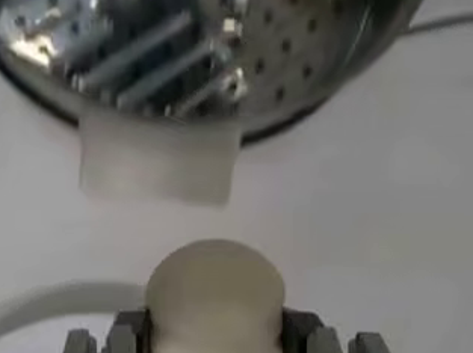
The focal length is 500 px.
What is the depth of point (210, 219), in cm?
45.7
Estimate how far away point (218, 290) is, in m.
0.225
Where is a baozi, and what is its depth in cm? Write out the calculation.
Pixel: (213, 300)
Opposite edges: (145, 302), (283, 302)
Apparent span = 283 - 145 = 138 px
Physical span: about 6.3 cm
Depth = focal length * physical span / apparent span = 500 * 6.3 / 138 = 22.8 cm
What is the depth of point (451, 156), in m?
0.484
